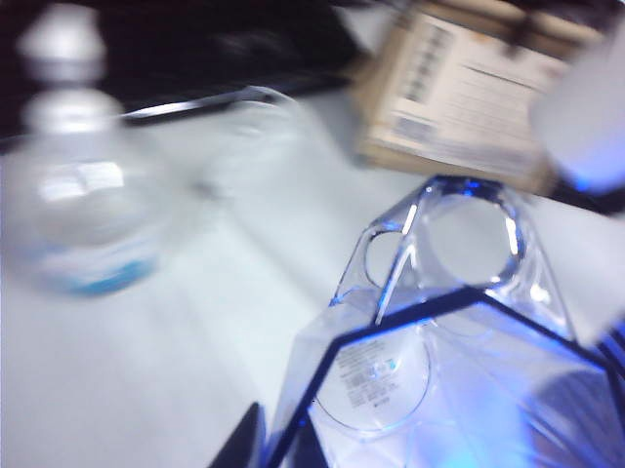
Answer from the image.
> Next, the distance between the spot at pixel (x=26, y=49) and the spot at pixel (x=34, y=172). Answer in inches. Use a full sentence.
Taking depth into account, the spot at pixel (x=26, y=49) and the spot at pixel (x=34, y=172) are 7.0 in apart.
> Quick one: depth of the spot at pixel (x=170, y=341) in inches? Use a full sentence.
The scene depth at the spot at pixel (x=170, y=341) is 11.6 in.
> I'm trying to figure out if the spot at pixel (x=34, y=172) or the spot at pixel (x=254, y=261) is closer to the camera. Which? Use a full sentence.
The nearer to the camera, of the spot at pixel (x=34, y=172) and the spot at pixel (x=254, y=261), is the spot at pixel (x=34, y=172).
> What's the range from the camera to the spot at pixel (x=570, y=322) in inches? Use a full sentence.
Looking through the camera, the spot at pixel (x=570, y=322) is about 15.2 in away.
